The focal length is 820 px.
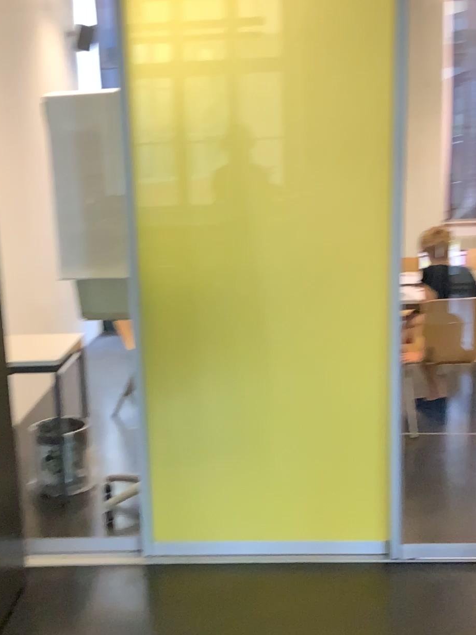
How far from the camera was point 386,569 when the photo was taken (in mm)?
3300

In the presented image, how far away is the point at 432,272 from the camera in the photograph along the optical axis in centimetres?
466

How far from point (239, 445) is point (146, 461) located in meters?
0.39

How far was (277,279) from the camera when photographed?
3.23 m

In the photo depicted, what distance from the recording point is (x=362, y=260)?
126 inches

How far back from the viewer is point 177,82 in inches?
122

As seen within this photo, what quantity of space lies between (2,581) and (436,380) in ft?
9.14

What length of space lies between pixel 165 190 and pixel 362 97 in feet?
2.68

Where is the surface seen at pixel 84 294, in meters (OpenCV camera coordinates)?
(-0.72, -0.11, 3.85)

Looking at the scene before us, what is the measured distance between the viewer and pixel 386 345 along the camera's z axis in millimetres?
3213

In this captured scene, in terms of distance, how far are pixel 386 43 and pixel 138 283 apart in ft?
4.22

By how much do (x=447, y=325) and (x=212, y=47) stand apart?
2345mm

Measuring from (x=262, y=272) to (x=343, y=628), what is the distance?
4.39ft

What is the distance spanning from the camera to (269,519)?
343 cm

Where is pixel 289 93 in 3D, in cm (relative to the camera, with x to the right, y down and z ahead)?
(19, -84, 309)

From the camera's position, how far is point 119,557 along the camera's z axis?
340 centimetres

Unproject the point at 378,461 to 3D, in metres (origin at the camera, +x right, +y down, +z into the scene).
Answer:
(0.56, 0.58, 3.34)

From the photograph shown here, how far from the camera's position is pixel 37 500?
402 centimetres
